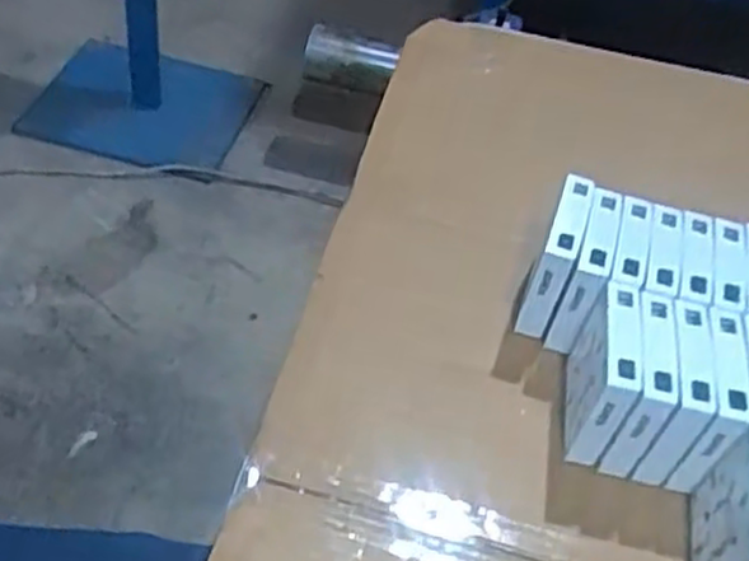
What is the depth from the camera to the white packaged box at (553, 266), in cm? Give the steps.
Opposite edges: (586, 178), (526, 336)
Actual size across the view ≈ 12.2 cm
Size in pixels = √((586 - 526)² + (336 - 178)²) = 169 px
Focal length ≈ 900 px
Depth = focal length · actual size / size in pixels = 900 · 12.2 / 169 = 65.0 cm
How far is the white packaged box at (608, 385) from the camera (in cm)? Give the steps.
Opposite edges: (608, 283), (603, 452)
Actual size across the view ≈ 11.0 cm
Size in pixels = √((608 - 603)² + (452 - 283)²) = 169 px
Depth = focal length · actual size / size in pixels = 900 · 11.0 / 169 = 58.6 cm
